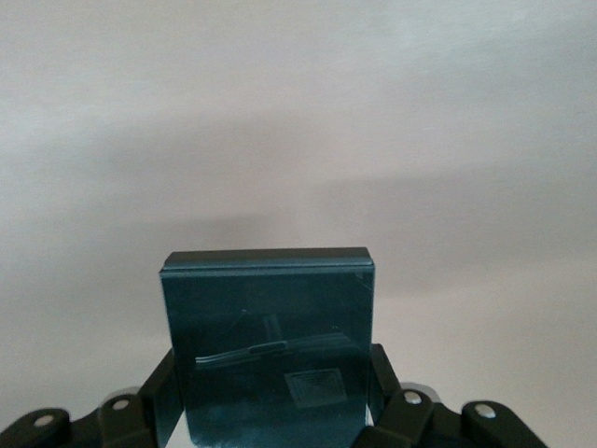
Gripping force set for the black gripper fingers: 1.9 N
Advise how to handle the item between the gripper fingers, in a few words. Grip gently and avoid scratching it.
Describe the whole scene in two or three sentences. A dark, glossy rectangular object with a bluish tint and faint reflections on its face sits at the lower middle of the view. Black gripper fingers with round metal fasteners are on either side of it. The background is a plain, pale greyish surface with soft shadows.
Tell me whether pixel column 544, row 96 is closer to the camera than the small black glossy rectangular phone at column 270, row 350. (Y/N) N.
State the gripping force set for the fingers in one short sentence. The gripping force is set to 1.9 N.
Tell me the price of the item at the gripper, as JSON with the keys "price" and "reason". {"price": null, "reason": "The price can't be told from the photo."}
